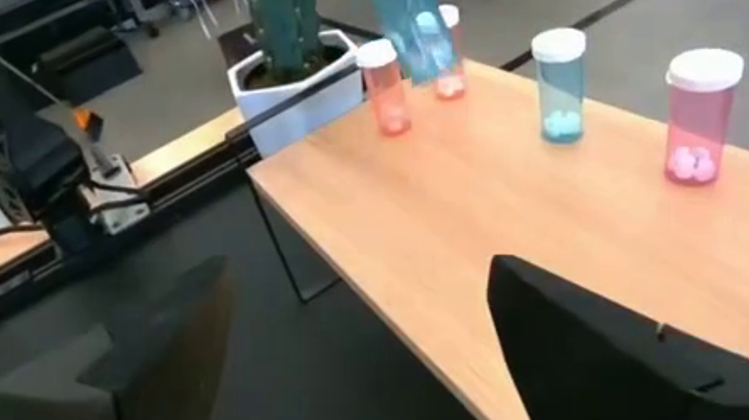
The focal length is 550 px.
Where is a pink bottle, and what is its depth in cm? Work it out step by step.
Location: (700, 117)
Opposite edges: (679, 180), (710, 49)
Span in the image = √((710 − 679)² + (180 − 49)²) = 135 px
True span ≈ 6.5 cm
Distance = focal length × true span ÷ span in the image = 550 × 6.5 ÷ 135 = 26.5 cm
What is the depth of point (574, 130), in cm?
31.6
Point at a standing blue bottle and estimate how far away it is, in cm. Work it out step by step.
Location: (559, 86)
Opposite edges: (559, 27), (559, 142)
Span in the image = 142 − 27 = 115 px
True span ≈ 6.6 cm
Distance = focal length × true span ÷ span in the image = 550 × 6.6 ÷ 115 = 31.6 cm
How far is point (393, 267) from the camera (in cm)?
28.4
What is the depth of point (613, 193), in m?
0.278
